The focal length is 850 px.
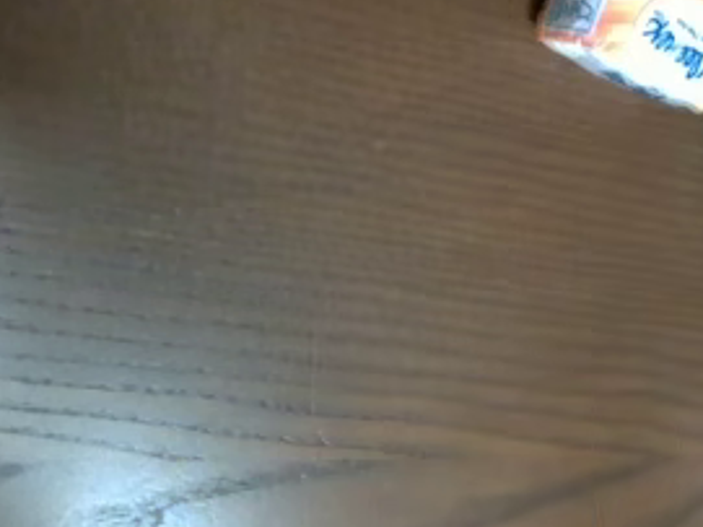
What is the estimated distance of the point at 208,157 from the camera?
0.229 metres

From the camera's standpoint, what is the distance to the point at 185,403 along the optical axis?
0.244m

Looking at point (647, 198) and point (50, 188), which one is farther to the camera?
point (647, 198)

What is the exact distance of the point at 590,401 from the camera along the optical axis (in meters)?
0.287

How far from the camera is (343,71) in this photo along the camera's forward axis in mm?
234

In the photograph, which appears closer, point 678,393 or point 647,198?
point 647,198

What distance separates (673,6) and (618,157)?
2.19 inches

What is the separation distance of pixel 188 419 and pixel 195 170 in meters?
0.071

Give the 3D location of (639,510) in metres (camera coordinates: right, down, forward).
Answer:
(0.111, 0.094, 0.307)

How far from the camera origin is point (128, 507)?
9.68 inches

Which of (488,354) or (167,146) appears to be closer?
(167,146)

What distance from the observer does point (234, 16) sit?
0.223m

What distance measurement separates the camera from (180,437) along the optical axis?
0.805 ft

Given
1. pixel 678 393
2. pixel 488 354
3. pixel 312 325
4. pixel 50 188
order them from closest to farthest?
pixel 50 188 → pixel 312 325 → pixel 488 354 → pixel 678 393

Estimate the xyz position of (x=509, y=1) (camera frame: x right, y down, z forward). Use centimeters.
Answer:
(4.6, -7.4, 24.4)

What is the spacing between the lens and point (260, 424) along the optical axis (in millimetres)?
252

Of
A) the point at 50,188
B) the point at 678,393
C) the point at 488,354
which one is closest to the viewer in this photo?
the point at 50,188

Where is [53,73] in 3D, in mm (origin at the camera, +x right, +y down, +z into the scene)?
(-71, -45, 214)

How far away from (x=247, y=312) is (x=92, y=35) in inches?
3.19

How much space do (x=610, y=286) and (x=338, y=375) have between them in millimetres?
98

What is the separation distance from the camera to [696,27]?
0.227 m

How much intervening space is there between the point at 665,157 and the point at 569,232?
0.042 meters

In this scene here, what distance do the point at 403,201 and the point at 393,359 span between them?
0.049 m
